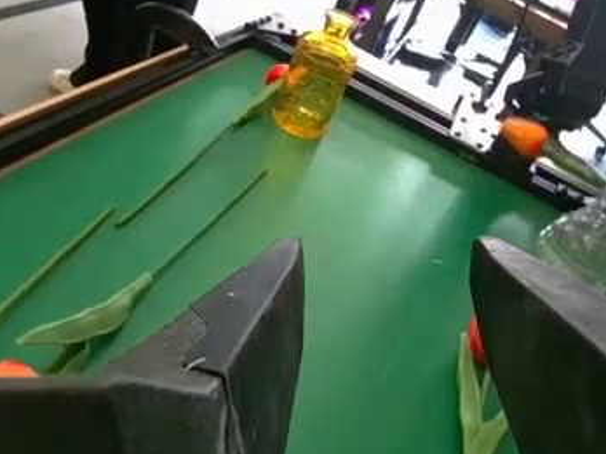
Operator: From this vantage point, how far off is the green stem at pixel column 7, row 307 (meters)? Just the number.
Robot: 0.312
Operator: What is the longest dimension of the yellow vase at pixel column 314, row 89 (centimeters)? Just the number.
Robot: 13.1
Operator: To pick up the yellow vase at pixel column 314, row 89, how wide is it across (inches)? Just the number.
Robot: 2.3
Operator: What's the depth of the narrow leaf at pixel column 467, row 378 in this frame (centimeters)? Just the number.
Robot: 39.0
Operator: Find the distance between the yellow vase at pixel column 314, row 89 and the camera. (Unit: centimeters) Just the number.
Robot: 56.7
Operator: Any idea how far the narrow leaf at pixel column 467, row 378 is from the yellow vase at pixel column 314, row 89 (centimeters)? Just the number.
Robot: 30.8
